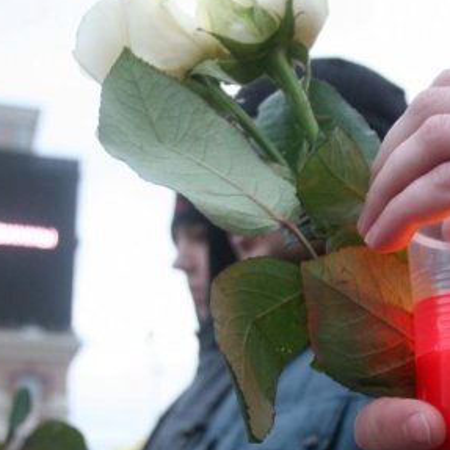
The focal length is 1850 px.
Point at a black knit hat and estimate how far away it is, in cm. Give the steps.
Location: (348, 87)
Edges: (173, 237), (373, 71)
Span in the image = sqrt((373 - 173)^2 + (237 - 71)^2) = 260 px
True span: about 22.5 cm
Depth = focal length * true span / span in the image = 1850 * 22.5 / 260 = 160.1 cm
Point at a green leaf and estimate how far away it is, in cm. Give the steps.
Location: (190, 149)
Edges: (105, 82), (286, 220)
Span in the image = sqrt((286 - 105)^2 + (220 - 82)^2) = 228 px
True span: about 10.9 cm
Depth = focal length * true span / span in the image = 1850 * 10.9 / 228 = 88.4 cm
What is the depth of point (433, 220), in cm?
83.1
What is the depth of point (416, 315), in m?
0.871
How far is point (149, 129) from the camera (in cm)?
88.9
